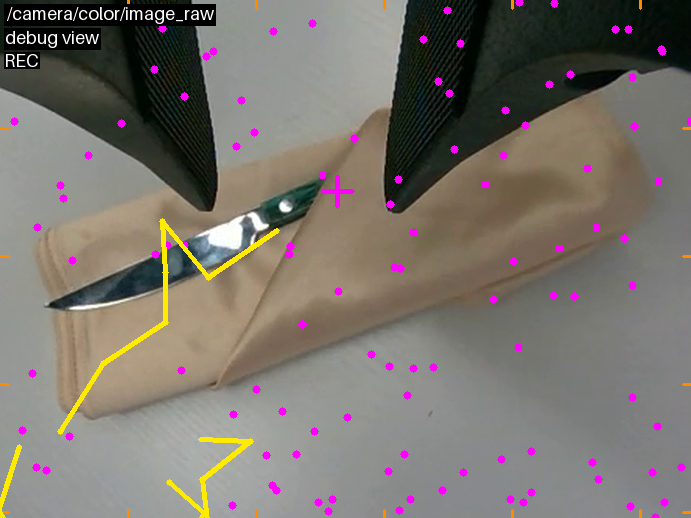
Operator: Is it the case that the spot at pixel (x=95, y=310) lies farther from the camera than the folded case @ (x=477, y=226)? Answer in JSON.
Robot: {"result": true}
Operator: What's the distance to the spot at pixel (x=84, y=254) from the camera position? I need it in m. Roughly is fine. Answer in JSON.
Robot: {"result_m": 0.29}
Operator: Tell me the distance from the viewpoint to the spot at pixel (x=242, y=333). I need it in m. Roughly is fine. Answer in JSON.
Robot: {"result_m": 0.27}
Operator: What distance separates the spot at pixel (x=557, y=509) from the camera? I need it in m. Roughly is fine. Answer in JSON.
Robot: {"result_m": 0.25}
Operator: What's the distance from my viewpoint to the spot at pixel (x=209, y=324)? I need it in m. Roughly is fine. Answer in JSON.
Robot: {"result_m": 0.27}
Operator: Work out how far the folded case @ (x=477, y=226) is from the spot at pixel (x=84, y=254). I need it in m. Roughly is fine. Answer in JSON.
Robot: {"result_m": 0.18}
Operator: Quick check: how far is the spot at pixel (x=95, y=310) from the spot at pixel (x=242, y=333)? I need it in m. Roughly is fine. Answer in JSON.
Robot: {"result_m": 0.08}
